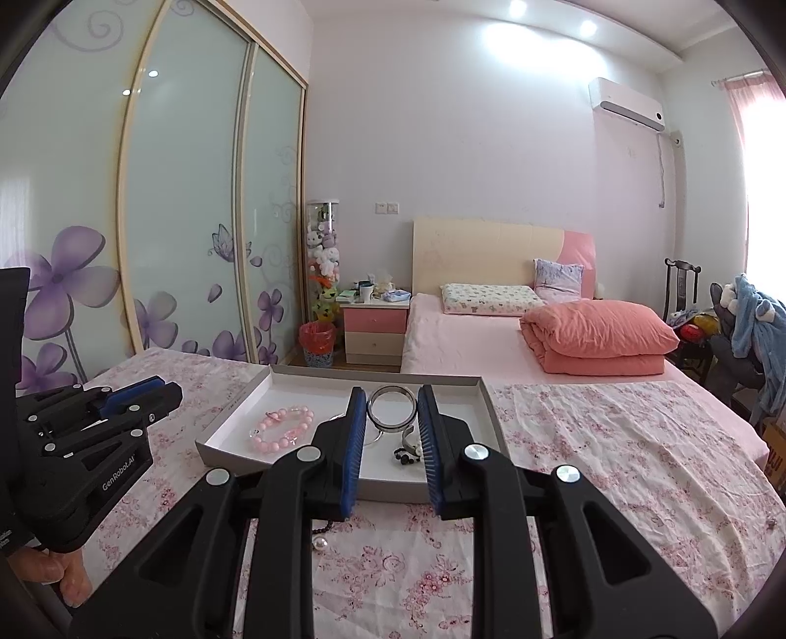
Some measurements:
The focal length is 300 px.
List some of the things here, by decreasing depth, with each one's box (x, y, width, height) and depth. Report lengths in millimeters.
- plush toy: [311, 299, 24, 23]; 2193 mm
- plush toy: [317, 251, 19, 30]; 2129 mm
- plush toy: [307, 230, 14, 18]; 2076 mm
- red trash bin: [299, 321, 38, 47]; 1999 mm
- floral pillow: [534, 259, 51, 44]; 1952 mm
- floral pillow: [441, 284, 103, 33]; 1768 mm
- pink folded quilt: [521, 320, 144, 57]; 1094 mm
- pink folded quilt: [520, 299, 159, 60]; 1025 mm
- pink bead bracelet: [250, 406, 64, 48]; 358 mm
- gray shallow box: [196, 366, 313, 137]; 302 mm

